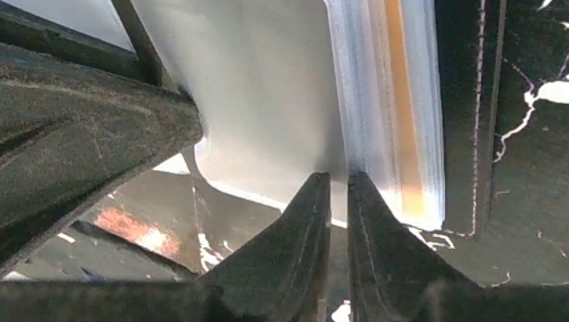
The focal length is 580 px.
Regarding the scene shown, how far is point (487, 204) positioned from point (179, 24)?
0.290ft

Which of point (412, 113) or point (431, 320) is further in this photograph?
point (412, 113)

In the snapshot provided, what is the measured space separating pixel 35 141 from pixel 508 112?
10.1cm

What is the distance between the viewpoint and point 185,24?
12.6 cm

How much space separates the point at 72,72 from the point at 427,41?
7.4cm

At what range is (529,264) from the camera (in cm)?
16.3

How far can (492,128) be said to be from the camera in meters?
0.12

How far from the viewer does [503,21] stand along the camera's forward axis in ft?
0.34

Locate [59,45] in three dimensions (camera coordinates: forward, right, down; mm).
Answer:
(137, -52, -27)

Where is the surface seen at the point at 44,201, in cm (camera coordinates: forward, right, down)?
(13.9, -5.4, 0.9)

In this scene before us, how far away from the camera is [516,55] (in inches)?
4.29

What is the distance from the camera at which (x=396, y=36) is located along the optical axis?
4.01 inches

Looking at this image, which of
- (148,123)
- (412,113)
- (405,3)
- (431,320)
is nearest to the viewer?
(431,320)

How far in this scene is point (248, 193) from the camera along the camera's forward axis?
176mm

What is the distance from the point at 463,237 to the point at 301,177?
52 mm

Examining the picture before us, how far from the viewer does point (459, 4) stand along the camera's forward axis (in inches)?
3.79

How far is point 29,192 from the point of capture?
135mm

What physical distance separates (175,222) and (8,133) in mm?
133

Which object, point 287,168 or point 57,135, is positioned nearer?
point 57,135

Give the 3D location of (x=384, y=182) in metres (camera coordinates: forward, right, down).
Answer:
(0.142, 0.025, 0.005)

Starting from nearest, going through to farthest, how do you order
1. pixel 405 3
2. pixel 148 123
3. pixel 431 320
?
pixel 431 320
pixel 405 3
pixel 148 123

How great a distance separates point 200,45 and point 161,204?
124 mm

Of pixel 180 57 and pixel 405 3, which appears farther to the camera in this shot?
pixel 180 57
